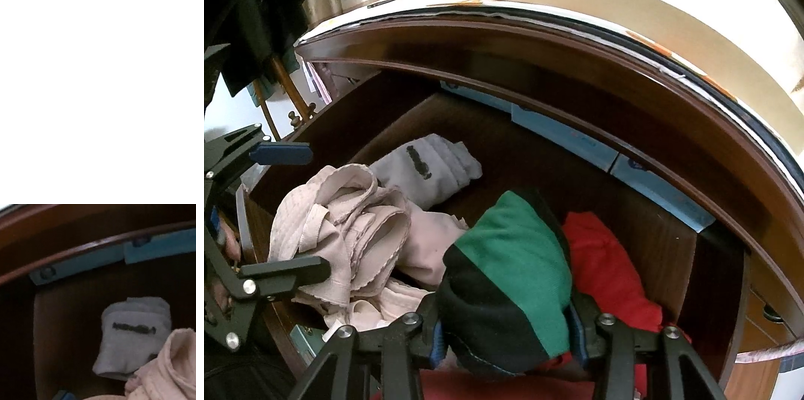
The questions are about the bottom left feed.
Measured in 3D, the distance from the open dark wooden drawer at [8, 372] to the folded grey underwear at [133, 336] is 12 cm.
In terms of distance to the camera, between the folded grey underwear at [133, 336] and the spot at [163, 307] the larger belongs to the spot at [163, 307].
Between the spot at [156, 219] and the spot at [170, 343], the one that lies farther from the camera is the spot at [156, 219].
The straight-line distance between the spot at [163, 307] and the spot at [98, 219] is 11 cm.
Seen from the camera, of the spot at [124, 366] and the spot at [79, 341] the further one is the spot at [79, 341].
Of the spot at [108, 388] and the spot at [98, 219], the more distant from the viewpoint is the spot at [108, 388].
From the viewpoint of this photo, the open dark wooden drawer at [8, 372] is 18 cm away.
The straight-line distance between the spot at [124, 366] and the spot at [170, 343] is 6 cm.
